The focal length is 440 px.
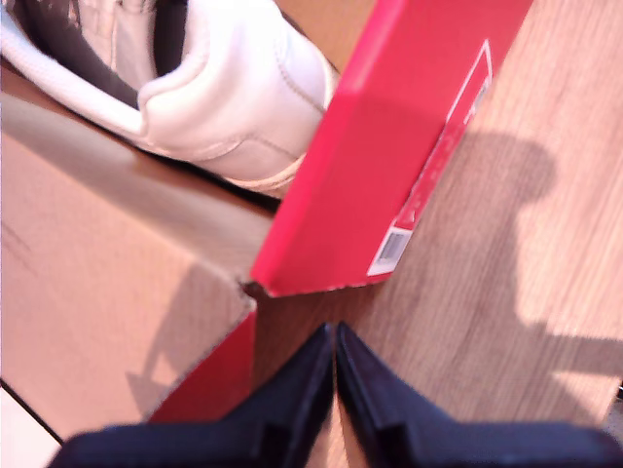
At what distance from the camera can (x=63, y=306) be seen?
6.15 inches

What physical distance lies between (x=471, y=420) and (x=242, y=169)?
0.141 meters

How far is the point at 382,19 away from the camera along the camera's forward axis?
88 mm

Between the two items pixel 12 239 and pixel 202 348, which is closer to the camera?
pixel 202 348

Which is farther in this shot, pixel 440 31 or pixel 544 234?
pixel 544 234

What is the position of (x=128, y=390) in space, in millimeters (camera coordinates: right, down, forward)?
(-65, 50, 149)

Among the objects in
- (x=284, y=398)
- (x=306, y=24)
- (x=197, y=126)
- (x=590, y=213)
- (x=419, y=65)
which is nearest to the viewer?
(x=284, y=398)

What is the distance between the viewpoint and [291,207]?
9.4 centimetres

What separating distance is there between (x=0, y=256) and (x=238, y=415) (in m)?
0.147

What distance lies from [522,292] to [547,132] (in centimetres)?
6.6

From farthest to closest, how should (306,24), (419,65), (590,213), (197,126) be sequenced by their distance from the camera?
(306,24) → (590,213) → (197,126) → (419,65)

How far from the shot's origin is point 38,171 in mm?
132

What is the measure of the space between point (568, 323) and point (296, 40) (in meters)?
0.149

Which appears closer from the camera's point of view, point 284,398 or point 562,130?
point 284,398

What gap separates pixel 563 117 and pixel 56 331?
21.5 centimetres

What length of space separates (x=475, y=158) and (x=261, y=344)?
5.42 inches

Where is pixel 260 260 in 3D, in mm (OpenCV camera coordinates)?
(-14, 4, 97)

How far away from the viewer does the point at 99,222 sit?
0.123 meters

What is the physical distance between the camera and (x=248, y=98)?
0.143 m

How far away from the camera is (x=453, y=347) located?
0.627ft

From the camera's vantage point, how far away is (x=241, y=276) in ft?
0.334

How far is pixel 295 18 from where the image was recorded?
8.84 inches

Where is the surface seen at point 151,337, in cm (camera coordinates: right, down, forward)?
(-4.9, 2.7, 12.7)
